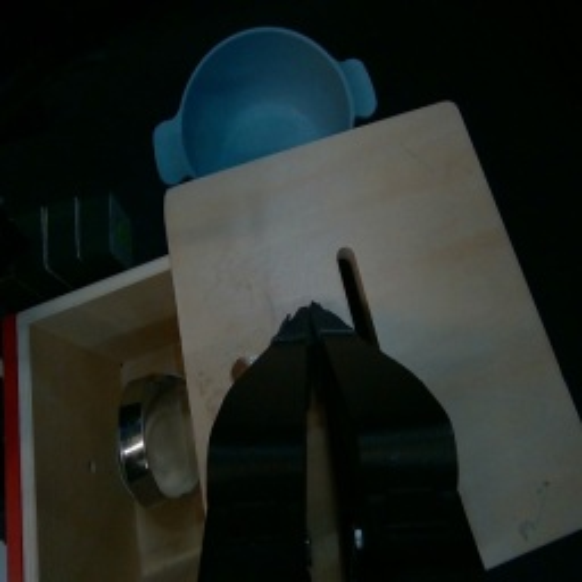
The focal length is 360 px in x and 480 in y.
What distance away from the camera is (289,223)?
0.15 metres

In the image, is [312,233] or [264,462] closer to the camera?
[264,462]

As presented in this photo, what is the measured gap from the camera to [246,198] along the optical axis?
0.15 metres

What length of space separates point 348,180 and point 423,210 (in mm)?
34

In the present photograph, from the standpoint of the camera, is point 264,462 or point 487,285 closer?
point 264,462

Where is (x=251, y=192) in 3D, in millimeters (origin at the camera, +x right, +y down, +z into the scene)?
(-17, -32, 154)

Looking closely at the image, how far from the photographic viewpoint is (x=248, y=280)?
0.14 metres

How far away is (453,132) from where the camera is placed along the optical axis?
163 millimetres

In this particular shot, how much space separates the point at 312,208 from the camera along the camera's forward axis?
0.15 metres

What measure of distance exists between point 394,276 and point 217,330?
7.3cm

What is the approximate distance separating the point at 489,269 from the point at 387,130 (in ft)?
0.21

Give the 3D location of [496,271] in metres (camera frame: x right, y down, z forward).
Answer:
(0.086, -0.006, 0.147)

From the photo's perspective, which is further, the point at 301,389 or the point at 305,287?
the point at 305,287

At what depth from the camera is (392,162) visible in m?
0.16

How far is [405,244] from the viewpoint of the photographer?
14.9cm

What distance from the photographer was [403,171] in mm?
158

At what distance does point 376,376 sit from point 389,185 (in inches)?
3.38

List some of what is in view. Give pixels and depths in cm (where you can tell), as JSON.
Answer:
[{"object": "pale wooden box", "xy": [433, 253], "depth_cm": 14.9}, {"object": "blue-grey bowl", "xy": [230, 126]}]
